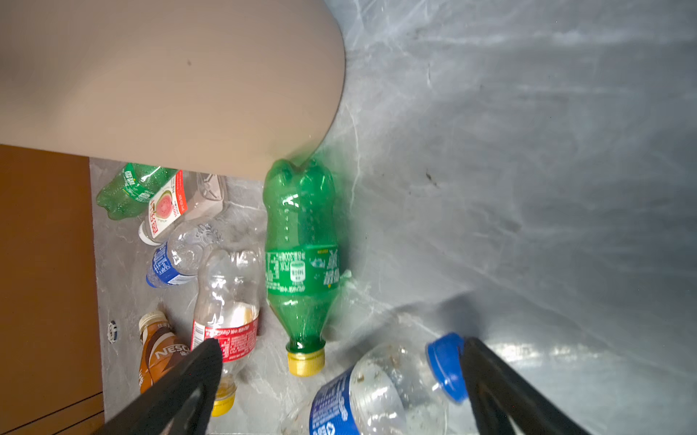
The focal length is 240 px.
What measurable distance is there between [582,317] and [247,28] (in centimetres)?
24.7

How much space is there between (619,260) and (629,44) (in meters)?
0.11

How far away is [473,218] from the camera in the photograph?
0.17 metres

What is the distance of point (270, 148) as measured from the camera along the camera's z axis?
0.20 meters

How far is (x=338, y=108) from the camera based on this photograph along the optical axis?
0.774 ft

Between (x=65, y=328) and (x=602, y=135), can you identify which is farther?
(x=65, y=328)

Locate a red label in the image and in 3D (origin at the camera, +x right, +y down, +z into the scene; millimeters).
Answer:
[237,342], at (-99, 120, 237)

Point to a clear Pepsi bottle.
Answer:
(376,395)

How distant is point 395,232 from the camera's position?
200 mm

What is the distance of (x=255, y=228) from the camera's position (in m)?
0.29

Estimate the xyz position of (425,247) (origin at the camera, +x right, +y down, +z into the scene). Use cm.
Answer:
(6.5, 2.6, 18.8)

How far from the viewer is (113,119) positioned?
12.4 centimetres

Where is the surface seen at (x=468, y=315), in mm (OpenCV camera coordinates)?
(89, 68, 170)

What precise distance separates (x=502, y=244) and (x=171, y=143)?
22.2 cm

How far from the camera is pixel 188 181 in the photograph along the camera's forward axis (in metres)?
0.29

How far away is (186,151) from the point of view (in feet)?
0.55

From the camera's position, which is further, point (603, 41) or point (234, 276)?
point (234, 276)

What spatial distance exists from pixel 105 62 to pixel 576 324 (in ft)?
0.88

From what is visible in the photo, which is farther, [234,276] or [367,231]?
[234,276]
